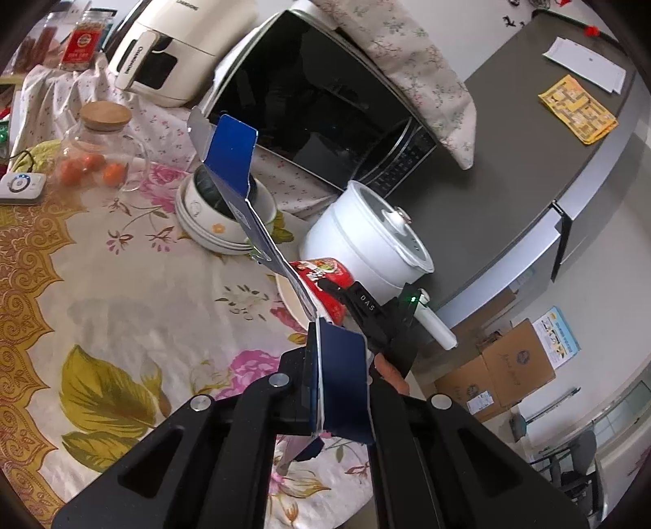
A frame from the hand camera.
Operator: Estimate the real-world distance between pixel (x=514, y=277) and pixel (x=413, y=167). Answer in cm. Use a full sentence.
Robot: Taking depth into account, pixel (x=514, y=277) and pixel (x=413, y=167) are 35.7 centimetres apart.
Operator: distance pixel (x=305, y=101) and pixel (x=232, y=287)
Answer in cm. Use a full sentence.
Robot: The 3D distance between pixel (x=305, y=101) and pixel (x=232, y=287) comes to 33.7 centimetres.
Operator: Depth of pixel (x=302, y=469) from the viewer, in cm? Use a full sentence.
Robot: The range from the camera to pixel (x=302, y=469) is 21.8 centimetres.
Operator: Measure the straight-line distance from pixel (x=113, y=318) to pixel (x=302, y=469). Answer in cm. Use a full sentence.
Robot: Taking depth into account, pixel (x=113, y=318) and pixel (x=302, y=469) are 26.7 centimetres apart.
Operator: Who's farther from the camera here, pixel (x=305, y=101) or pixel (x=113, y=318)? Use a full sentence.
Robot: Between pixel (x=305, y=101) and pixel (x=113, y=318), the more distant from the lens is pixel (x=305, y=101).
